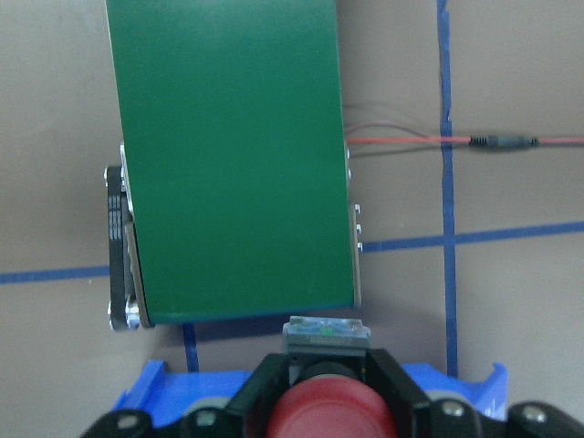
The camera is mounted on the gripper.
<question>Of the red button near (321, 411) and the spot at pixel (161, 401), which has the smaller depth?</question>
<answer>The red button near (321, 411)</answer>
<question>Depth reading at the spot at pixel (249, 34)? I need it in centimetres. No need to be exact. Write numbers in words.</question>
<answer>Twenty-eight centimetres</answer>
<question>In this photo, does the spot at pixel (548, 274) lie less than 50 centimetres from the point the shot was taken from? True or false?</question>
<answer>True</answer>
